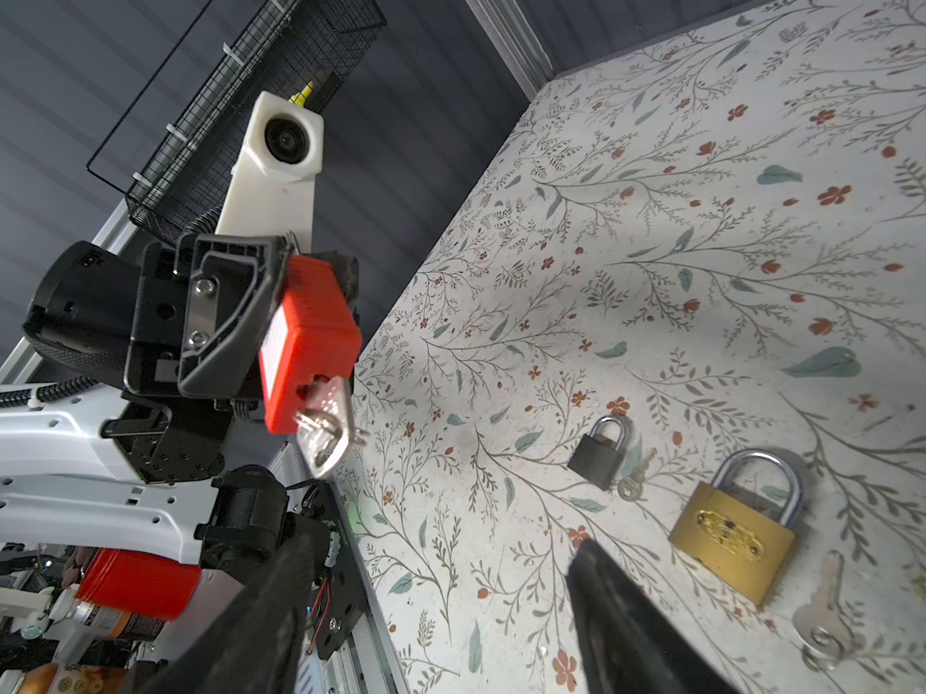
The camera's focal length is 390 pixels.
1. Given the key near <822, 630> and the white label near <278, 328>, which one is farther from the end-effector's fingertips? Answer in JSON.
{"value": "key"}
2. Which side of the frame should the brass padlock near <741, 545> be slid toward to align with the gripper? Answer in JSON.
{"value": "left"}
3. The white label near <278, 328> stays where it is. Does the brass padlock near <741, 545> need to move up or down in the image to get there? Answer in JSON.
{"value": "up"}
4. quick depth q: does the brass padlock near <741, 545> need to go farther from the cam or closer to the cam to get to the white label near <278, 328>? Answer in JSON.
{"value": "closer"}
